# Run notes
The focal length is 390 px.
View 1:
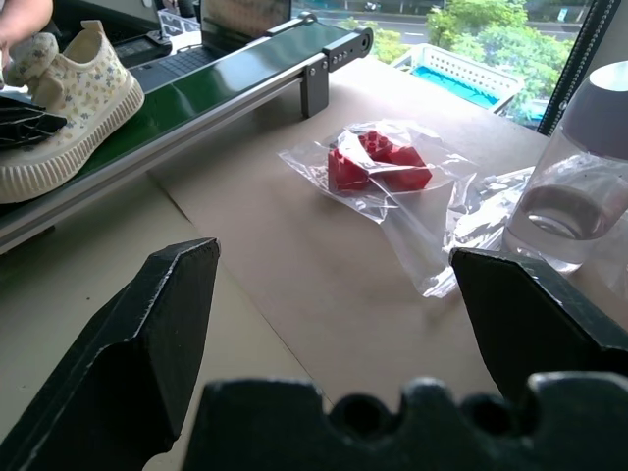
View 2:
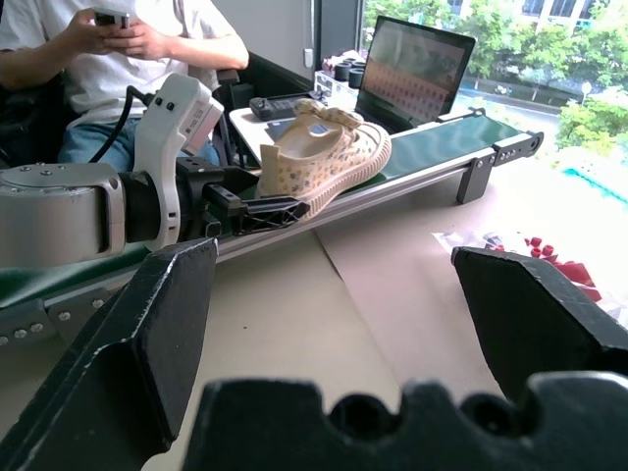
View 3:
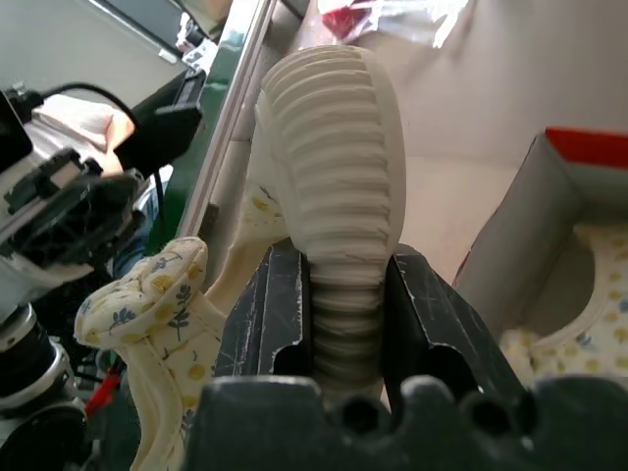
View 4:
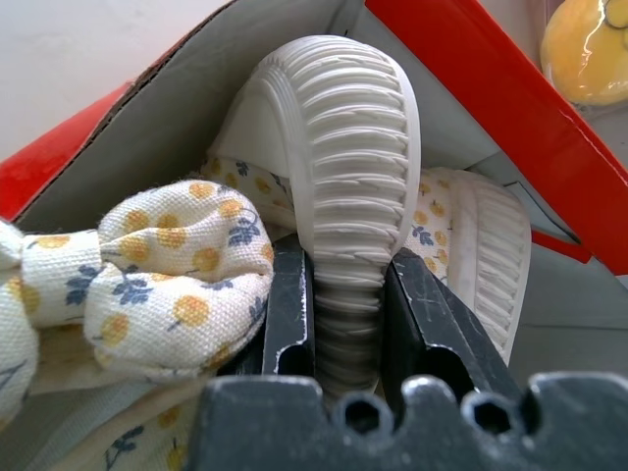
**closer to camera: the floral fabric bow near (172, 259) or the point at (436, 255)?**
the floral fabric bow near (172, 259)

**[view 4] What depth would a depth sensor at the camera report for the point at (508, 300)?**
10.3 cm

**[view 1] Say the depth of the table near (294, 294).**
28.9 cm

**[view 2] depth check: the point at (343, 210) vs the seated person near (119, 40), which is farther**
the seated person near (119, 40)

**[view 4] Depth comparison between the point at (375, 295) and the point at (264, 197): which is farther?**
the point at (264, 197)

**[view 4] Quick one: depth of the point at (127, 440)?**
7.6 cm

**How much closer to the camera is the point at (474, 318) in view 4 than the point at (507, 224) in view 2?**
38.3 cm

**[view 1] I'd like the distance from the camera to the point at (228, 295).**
29.3 cm

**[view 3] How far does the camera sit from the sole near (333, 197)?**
7.3 cm

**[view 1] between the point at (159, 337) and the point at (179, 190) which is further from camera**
the point at (179, 190)

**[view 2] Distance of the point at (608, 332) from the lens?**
6.1 cm

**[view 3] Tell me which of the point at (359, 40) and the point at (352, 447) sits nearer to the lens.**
the point at (352, 447)

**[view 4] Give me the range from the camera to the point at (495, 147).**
11.7 cm

